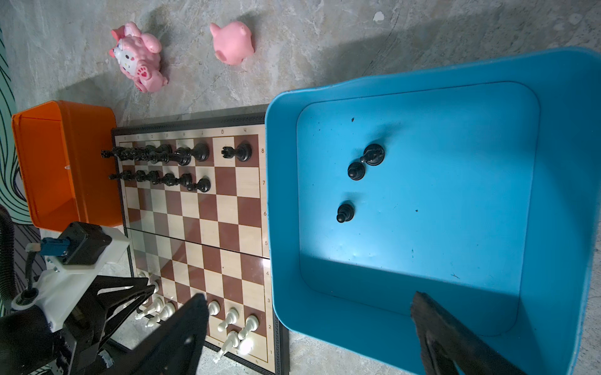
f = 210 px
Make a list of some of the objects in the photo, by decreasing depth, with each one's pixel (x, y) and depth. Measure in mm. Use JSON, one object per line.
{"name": "black chess piece", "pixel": [169, 179], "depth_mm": 268}
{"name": "chessboard", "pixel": [213, 243], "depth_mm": 260}
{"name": "white chess piece", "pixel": [232, 341], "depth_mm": 258}
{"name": "black chess piece", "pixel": [185, 179], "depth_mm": 255}
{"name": "white chess piece", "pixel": [232, 316], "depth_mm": 255}
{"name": "pink pig toy", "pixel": [136, 53], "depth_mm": 245}
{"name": "white chess piece", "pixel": [252, 322], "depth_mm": 244}
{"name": "black chess piece", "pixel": [203, 185], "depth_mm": 244}
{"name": "black chess piece", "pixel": [201, 152], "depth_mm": 238}
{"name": "black chess piece", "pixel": [182, 156], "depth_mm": 225}
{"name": "black chess piece", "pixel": [243, 152], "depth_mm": 215}
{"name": "pink pig toy", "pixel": [232, 42], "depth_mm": 205}
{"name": "black chess piece", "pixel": [345, 212], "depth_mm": 192}
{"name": "black chess piece", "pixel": [356, 171], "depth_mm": 185}
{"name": "black chess piece", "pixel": [374, 154], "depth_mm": 171}
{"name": "blue plastic tray", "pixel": [473, 188], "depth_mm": 161}

